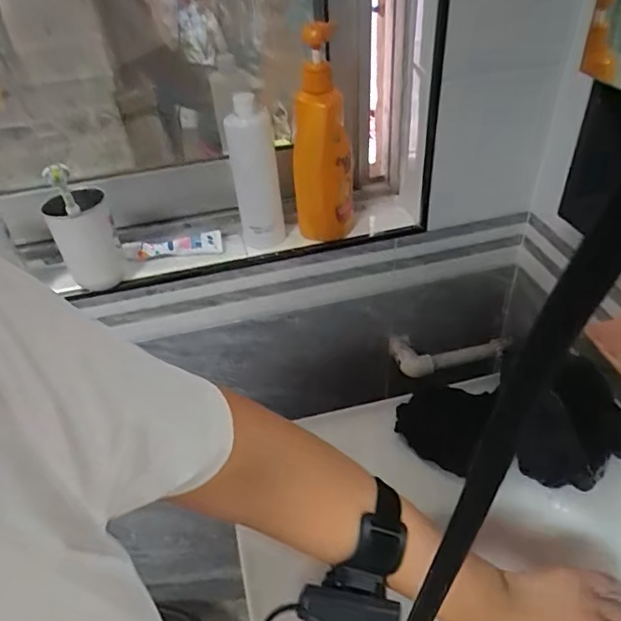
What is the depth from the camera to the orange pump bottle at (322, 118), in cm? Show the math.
Edge pixels: (323, 22), (322, 242)
Physical span across the line of sight ≈ 31.9 cm
Apparent span = √((323 - 322)² + (242 - 22)²) = 220 px
Focal length ≈ 530 px
Depth = focal length × physical span / apparent span = 530 × 31.9 / 220 = 76.8 cm
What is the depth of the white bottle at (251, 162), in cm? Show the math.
Edge pixels: (242, 92), (265, 249)
Physical span across the line of sight ≈ 22.5 cm
Apparent span = √((265 - 242)² + (249 - 92)²) = 159 px
Depth = focal length × physical span / apparent span = 530 × 22.5 / 159 = 75.0 cm
